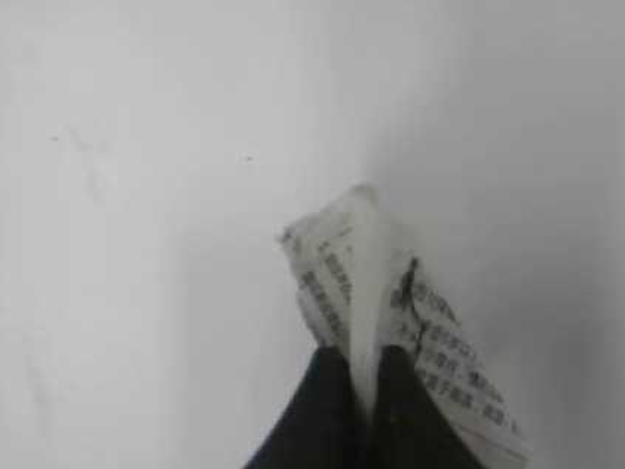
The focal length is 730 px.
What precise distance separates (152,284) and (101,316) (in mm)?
13

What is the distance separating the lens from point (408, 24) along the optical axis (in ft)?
0.49

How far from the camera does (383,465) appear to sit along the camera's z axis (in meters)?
0.09

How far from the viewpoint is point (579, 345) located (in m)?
0.17

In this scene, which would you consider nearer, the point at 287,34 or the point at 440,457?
the point at 440,457

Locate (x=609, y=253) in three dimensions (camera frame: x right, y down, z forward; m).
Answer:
(0.068, 0.004, 0.163)

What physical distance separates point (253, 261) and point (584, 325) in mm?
78

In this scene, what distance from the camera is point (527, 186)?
0.16m

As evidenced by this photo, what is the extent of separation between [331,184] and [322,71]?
0.02 meters

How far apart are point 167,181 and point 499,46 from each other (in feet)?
0.24

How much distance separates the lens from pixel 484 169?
0.515 feet

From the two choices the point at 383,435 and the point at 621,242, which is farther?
the point at 621,242

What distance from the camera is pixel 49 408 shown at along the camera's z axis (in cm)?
16.5

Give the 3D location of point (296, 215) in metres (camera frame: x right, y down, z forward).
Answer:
(-0.003, -0.004, 0.157)

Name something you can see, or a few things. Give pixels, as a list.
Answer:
- waste paper (354,261)

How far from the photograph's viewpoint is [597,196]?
159 millimetres

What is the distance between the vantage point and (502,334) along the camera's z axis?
166mm
